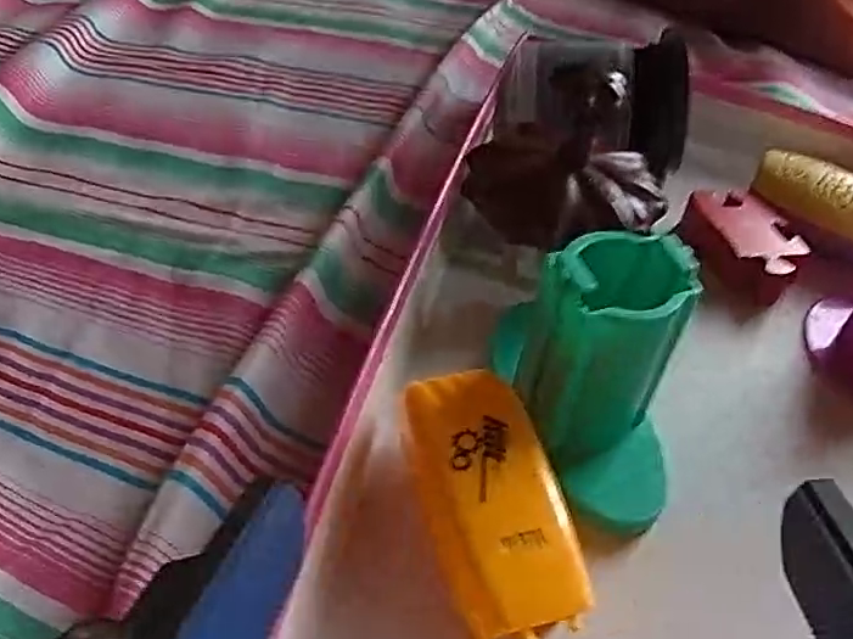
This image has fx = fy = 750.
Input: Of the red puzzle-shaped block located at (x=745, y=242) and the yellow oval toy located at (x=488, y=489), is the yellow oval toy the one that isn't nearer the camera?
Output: no
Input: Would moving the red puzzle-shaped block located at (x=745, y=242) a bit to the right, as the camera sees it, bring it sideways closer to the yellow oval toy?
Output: no
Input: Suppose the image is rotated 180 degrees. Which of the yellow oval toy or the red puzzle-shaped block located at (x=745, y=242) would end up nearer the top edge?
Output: the yellow oval toy
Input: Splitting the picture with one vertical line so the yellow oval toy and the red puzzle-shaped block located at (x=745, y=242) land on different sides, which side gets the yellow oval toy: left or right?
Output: left
